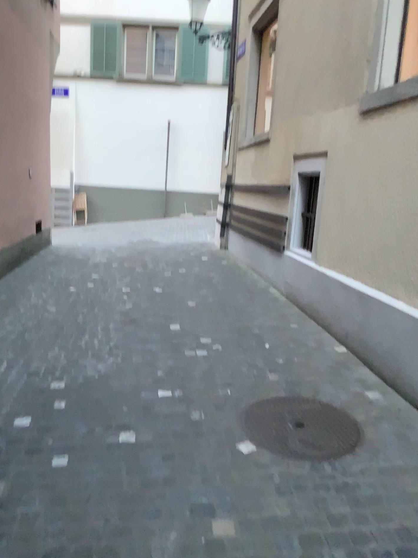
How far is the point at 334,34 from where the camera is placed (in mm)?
4303

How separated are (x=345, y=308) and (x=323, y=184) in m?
1.34

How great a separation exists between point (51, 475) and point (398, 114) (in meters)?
3.20

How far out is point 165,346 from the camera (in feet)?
13.6

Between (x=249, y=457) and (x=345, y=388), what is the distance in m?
1.16

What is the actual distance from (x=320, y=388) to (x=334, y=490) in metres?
1.16

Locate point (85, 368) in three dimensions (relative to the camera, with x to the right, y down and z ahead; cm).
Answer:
(-95, 69, 362)

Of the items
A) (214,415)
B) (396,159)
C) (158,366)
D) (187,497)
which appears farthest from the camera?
(158,366)

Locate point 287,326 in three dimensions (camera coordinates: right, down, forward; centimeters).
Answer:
(79, 48, 477)

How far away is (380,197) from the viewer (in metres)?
3.61

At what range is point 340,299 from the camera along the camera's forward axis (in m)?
4.23

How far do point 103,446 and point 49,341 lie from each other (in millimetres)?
1801

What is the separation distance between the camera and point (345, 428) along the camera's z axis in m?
2.83

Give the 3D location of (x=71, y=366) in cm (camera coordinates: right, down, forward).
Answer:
(-106, 68, 366)

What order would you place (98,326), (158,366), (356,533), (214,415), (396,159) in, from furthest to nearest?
(98,326)
(158,366)
(396,159)
(214,415)
(356,533)

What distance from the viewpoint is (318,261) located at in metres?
4.81

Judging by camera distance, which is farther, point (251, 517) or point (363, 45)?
point (363, 45)

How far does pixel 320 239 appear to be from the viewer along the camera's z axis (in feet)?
15.6

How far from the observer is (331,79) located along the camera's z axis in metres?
4.38

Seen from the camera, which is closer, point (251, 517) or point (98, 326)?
point (251, 517)

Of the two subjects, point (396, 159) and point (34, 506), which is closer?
point (34, 506)

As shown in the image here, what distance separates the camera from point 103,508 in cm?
210

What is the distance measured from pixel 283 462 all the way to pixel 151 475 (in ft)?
2.25
